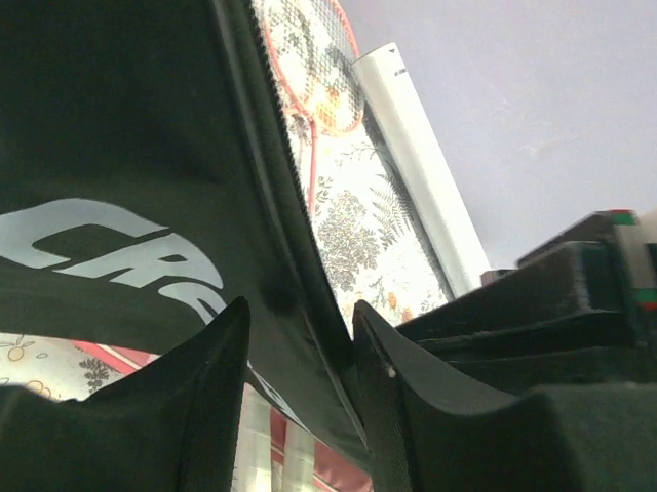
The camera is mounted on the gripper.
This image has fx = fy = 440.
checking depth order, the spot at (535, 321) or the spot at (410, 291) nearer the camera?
The spot at (535, 321)
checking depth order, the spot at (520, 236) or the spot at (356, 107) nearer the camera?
The spot at (356, 107)
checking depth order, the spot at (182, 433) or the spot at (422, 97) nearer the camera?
The spot at (182, 433)
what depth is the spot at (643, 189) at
About 63.7 cm
